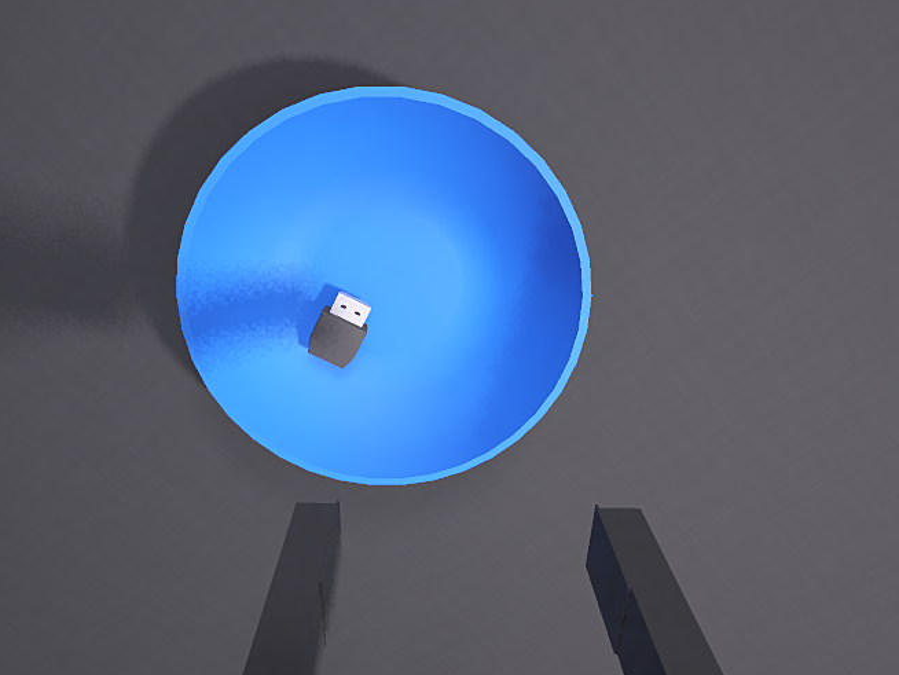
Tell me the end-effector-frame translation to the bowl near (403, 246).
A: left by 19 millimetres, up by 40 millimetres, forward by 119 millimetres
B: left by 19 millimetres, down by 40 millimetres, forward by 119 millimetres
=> A
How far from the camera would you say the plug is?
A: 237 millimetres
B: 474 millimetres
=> A
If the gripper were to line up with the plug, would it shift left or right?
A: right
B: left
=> B
